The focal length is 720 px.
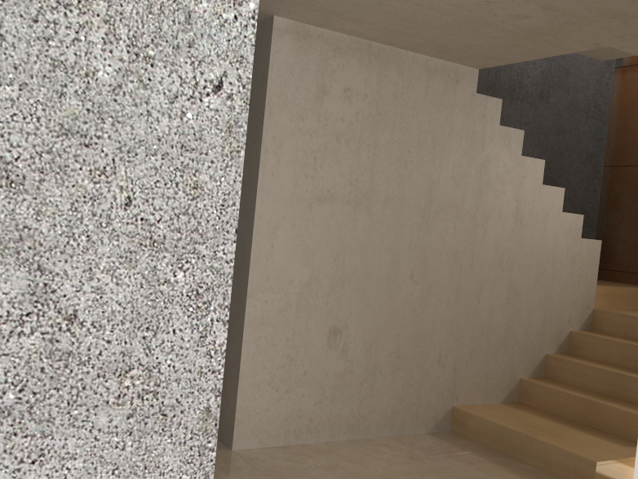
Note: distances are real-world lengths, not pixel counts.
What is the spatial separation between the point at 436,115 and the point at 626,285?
2.79 metres

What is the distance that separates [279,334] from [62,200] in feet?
12.7

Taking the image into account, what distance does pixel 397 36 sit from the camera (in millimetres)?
4305

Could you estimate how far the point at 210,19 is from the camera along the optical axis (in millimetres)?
491

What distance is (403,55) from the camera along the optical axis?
461cm

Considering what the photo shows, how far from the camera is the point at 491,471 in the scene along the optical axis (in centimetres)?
430

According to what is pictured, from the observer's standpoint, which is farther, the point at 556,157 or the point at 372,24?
the point at 556,157

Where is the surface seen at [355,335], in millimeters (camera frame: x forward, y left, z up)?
(4571, -228, -608)

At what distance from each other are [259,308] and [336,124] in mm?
1200

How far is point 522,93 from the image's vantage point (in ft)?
20.8

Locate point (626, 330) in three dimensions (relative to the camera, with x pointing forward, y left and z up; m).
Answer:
(5.58, -2.32, -0.69)

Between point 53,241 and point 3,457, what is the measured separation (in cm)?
14

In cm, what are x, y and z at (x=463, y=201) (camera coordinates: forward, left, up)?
(498, -99, 26)

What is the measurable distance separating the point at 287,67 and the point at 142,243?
12.5ft

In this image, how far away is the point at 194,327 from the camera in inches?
19.7

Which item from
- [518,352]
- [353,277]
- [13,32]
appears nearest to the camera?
[13,32]

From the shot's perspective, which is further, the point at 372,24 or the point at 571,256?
the point at 571,256

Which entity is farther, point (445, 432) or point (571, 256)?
point (571, 256)

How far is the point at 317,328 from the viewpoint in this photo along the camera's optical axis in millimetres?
4412

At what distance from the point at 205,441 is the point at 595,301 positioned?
578cm

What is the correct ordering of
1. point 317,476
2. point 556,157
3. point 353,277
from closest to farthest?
point 317,476
point 353,277
point 556,157

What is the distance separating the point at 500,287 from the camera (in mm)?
5236

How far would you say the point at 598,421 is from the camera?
4.86 meters
